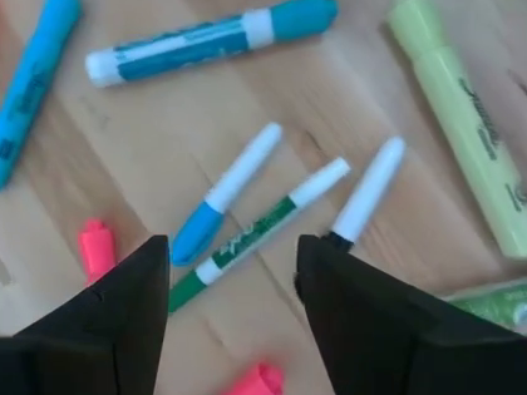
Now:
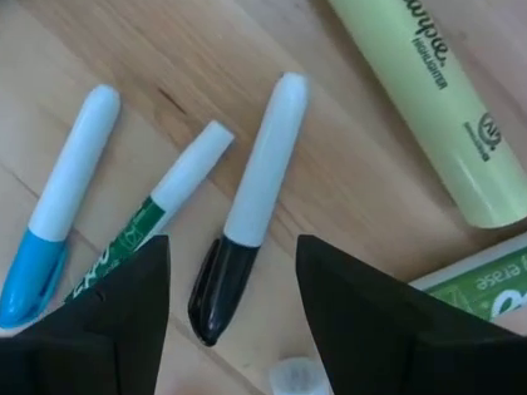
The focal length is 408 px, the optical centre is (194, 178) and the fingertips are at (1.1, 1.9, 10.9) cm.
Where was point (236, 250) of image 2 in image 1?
[338, 242]
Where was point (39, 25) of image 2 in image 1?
[242, 82]
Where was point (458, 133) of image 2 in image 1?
[500, 189]
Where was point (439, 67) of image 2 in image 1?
[493, 148]
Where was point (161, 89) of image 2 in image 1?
[308, 132]
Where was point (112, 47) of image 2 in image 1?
[284, 102]
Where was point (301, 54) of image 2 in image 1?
[403, 126]
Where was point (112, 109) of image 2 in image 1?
[276, 138]
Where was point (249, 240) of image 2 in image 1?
[349, 237]
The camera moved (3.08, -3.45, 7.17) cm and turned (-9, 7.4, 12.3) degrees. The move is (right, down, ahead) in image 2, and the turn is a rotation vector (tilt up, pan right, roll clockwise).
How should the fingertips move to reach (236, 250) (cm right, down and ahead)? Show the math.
In image 1: (338, 242)
Lens distortion: small
Corrected for the turn = (338, 242) rotated by (9, -7.4, -12.3) degrees = (284, 151)
Parallax in y = 151 - 250 = -99 px
Pixels from centre = 151 - 178 = -27 px
Depth = (focal length × move down - pixels from centre × move ahead) / parallax = (408 × (-3.45) - (-27) × 7.17) / (-99) = (-1407.6 - (-193.59)) / (-99) = -1214.01 / (-99) = 12.3 cm
Right of the camera = (x - centre x) × depth / focal length = (236 - 194) × 12.3 / 408 = 1.3 cm
Down from the camera = (y - centre y) × depth / focal length = (250 - 178) × 12.3 / 408 = 2.2 cm
From the fingertips = (right, down, depth) - fingertips = (1.3, 2.2, 12.3) - (1.1, 1.9, 10.9) = (0.2, 0.3, 1.4) cm
Would the fingertips close on that exact spot? maybe
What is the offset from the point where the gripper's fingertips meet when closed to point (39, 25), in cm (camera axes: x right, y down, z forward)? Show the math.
In image 1: (242, 82)
Lens distortion: small
Corrected for the turn = (242, 82) rotated by (9, -7.4, -12.3) degrees = (161, 9)
Parallax in x = 161 - 39 = 122 px
Pixels from centre = 161 - 194 = -33 px
Depth = (focal length × move right - pixels from centre × move ahead) / parallax = (408 × 3.08 - (-33) × 7.17) / 122 = (1256.64 - (-236.61)) / 122 = 1493.25 / 122 = 12.2 cm
Right of the camera = (x - centre x) × depth / focal length = (39 - 194) × 12.2 / 408 = -4.6 cm
Down from the camera = (y - centre y) × depth / focal length = (25 - 178) × 12.2 / 408 = -4.6 cm
From the fingertips = (right, down, depth) - fingertips = (-4.6, -4.6, 12.2) - (1.1, 1.9, 10.9) = (-5.7, -6.5, 1.3) cm
Would the fingertips close on that exact spot? no
